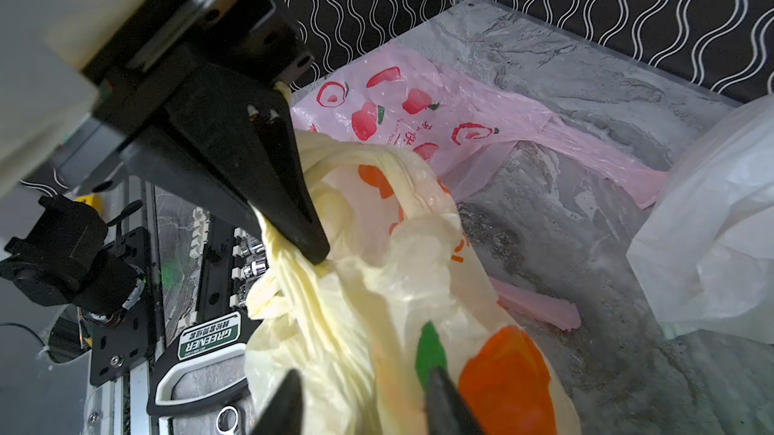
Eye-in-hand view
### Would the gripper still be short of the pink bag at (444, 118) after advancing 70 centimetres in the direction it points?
no

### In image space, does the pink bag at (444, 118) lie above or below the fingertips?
The pink bag at (444, 118) appears above the fingertips in the image.

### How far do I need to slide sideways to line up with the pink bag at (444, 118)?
10.8 centimetres right, more or less.

